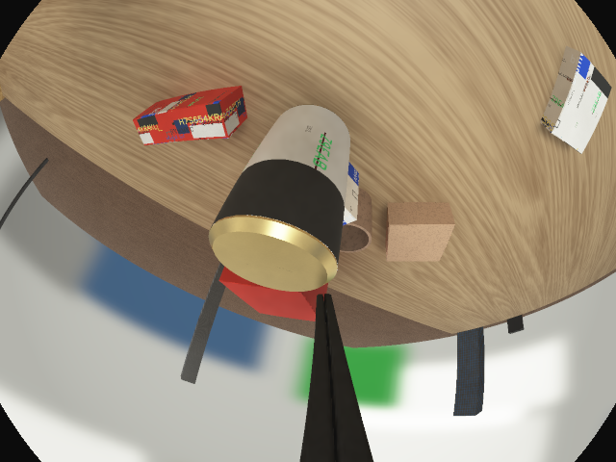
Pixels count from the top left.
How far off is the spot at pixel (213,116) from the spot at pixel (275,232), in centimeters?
11 cm.
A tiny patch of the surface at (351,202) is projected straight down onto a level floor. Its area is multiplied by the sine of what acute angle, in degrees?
0 degrees.
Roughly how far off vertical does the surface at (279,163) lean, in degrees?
0 degrees.
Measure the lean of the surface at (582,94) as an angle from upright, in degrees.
90 degrees.
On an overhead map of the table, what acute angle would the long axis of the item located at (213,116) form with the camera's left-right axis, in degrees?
2 degrees.
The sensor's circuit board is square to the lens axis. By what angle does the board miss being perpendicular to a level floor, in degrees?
36 degrees.
